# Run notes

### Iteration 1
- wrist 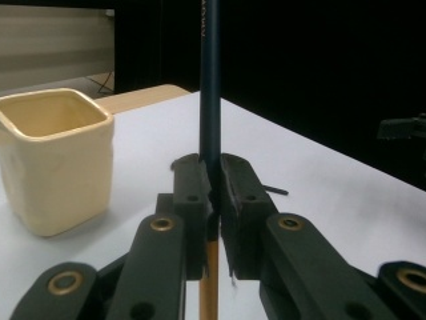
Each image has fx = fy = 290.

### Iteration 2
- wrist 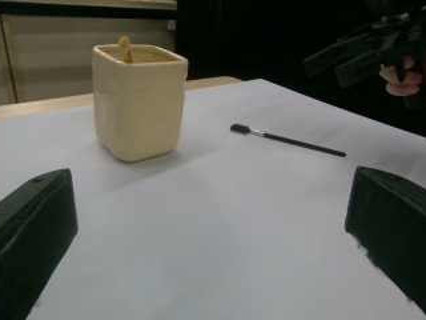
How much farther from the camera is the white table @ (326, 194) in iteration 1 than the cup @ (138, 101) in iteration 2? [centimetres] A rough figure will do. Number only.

13

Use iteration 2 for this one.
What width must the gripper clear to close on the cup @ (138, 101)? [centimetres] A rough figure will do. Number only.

10

